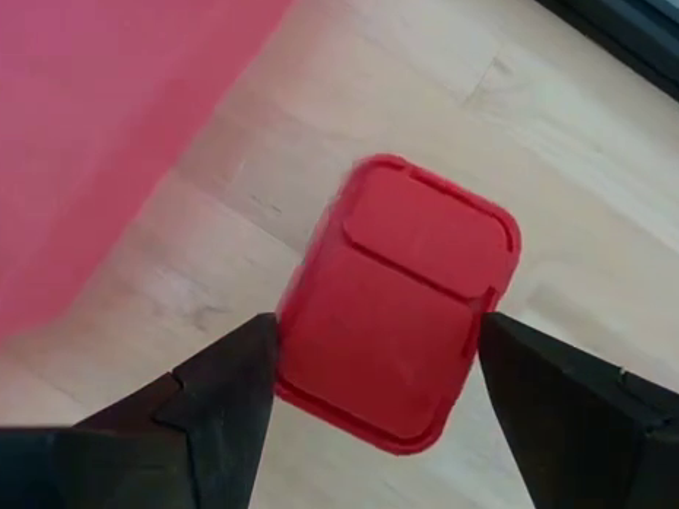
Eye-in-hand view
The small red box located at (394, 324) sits 0.4 centimetres from the gripper's fingertips.
